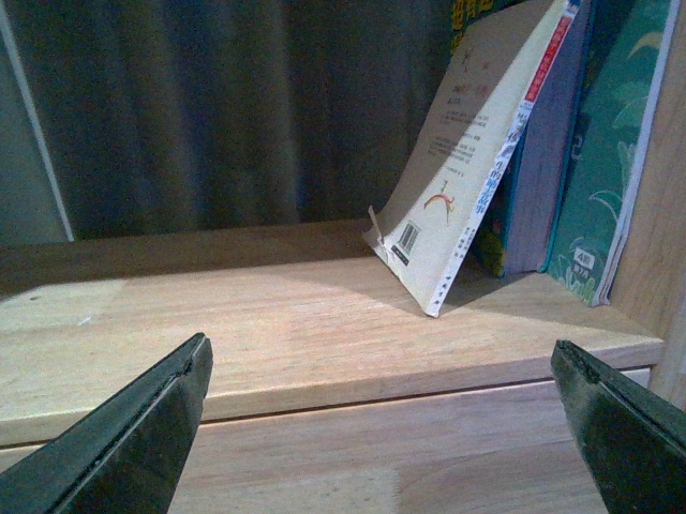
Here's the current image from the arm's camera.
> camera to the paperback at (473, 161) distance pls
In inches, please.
11.0 in.
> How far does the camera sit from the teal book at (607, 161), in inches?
10.7 in.
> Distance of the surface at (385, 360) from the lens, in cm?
24.3 cm.
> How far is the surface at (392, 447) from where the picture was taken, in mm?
247 mm.
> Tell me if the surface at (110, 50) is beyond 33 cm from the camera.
Yes.
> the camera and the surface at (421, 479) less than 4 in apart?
No.
